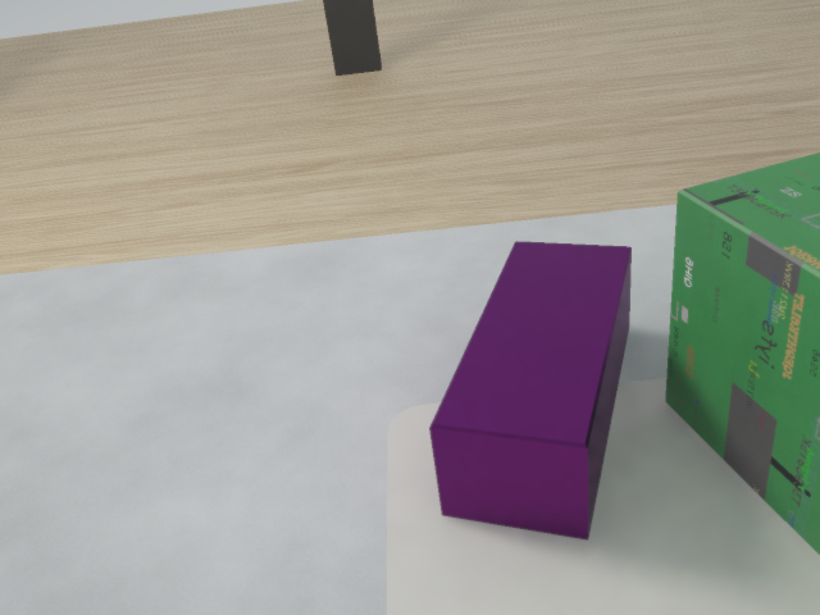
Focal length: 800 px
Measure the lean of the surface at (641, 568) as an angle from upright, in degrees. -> 90
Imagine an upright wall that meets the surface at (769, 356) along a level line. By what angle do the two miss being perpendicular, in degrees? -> 90
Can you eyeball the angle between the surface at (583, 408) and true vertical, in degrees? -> 90
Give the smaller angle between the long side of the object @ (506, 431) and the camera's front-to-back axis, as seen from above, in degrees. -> 23
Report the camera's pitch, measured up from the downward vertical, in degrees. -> 58
